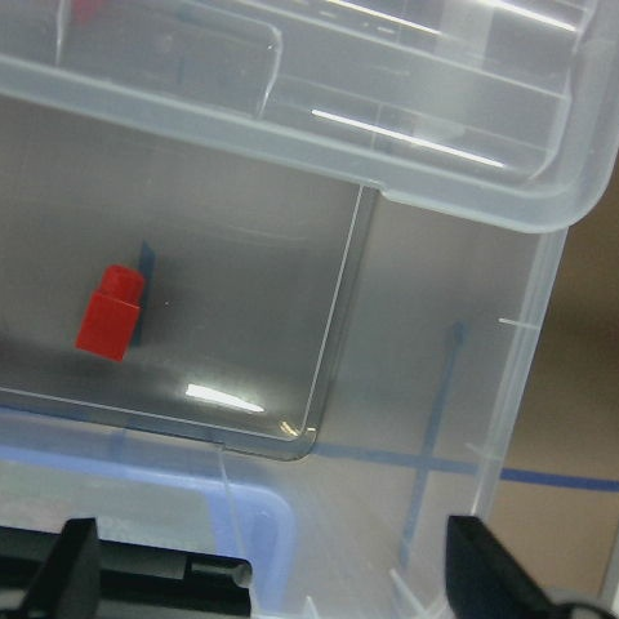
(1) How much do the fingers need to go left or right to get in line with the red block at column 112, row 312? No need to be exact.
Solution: 8 centimeters to the left.
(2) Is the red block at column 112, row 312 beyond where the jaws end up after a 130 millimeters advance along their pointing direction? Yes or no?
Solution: yes
